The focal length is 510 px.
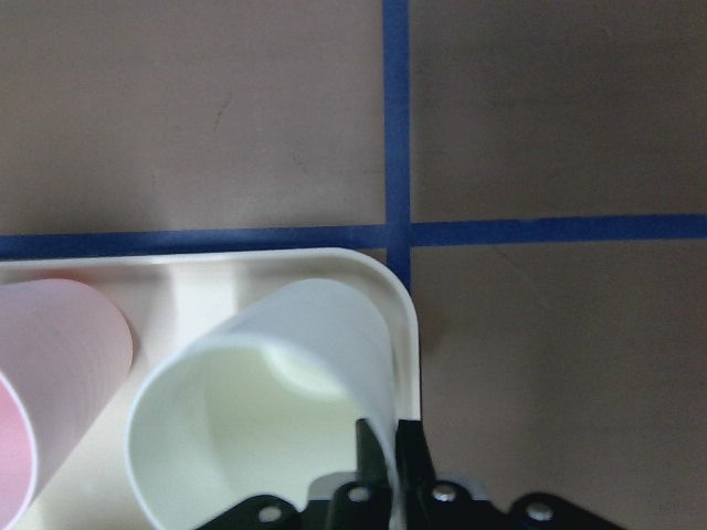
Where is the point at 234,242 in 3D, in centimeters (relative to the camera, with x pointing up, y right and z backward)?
(1.0, -5.1, -21.4)

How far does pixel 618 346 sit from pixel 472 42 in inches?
5.44

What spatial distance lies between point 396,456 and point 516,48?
154 millimetres

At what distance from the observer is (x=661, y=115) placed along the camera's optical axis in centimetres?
19.7

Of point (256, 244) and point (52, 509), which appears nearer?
point (256, 244)

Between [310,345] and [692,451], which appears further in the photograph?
[692,451]

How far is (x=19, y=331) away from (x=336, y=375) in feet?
0.321

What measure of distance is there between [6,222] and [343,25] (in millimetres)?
161

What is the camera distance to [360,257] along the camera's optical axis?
0.205 m

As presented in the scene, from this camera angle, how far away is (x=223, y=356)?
198 mm

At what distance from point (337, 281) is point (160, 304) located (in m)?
0.076

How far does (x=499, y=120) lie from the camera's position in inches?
7.87

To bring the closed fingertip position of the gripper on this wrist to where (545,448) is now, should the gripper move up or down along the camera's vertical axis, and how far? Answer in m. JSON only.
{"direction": "down", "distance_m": 0.023}

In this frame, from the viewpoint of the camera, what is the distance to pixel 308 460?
19.7cm

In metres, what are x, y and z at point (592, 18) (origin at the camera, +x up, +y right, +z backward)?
(0.093, 0.088, -0.191)

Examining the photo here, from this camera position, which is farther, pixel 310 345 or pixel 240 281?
pixel 240 281

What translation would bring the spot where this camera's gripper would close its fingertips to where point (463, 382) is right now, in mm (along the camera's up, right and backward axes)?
(7, 34, -62)

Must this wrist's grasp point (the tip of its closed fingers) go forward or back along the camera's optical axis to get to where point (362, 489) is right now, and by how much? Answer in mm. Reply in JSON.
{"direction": "back", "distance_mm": 46}

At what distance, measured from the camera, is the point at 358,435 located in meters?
0.149

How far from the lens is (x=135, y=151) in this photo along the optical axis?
207mm

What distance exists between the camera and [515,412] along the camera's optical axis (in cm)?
22.5

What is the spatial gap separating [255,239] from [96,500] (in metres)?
0.147

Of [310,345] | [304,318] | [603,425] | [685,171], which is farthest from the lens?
[603,425]

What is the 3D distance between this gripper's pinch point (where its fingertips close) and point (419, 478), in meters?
0.039

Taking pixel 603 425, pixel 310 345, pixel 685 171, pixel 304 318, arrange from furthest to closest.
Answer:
pixel 603 425, pixel 685 171, pixel 304 318, pixel 310 345

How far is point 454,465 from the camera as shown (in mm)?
231

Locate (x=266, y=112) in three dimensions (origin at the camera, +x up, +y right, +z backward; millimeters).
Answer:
(61, -35, -202)
